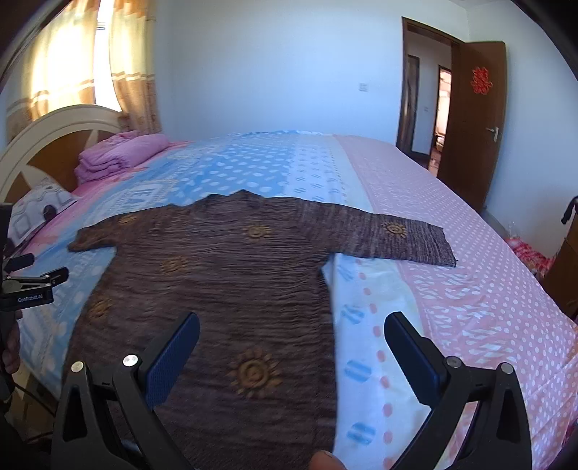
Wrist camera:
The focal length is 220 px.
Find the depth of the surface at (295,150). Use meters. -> 0.916
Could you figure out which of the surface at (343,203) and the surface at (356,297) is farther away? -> surface at (343,203)
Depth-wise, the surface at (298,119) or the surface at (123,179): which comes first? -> surface at (123,179)
